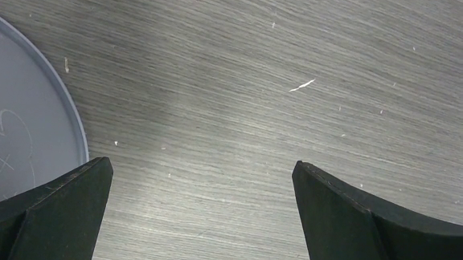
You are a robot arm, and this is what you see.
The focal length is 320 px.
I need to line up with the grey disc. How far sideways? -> Close to 13.5cm left.
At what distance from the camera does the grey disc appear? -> 22.7cm from the camera.
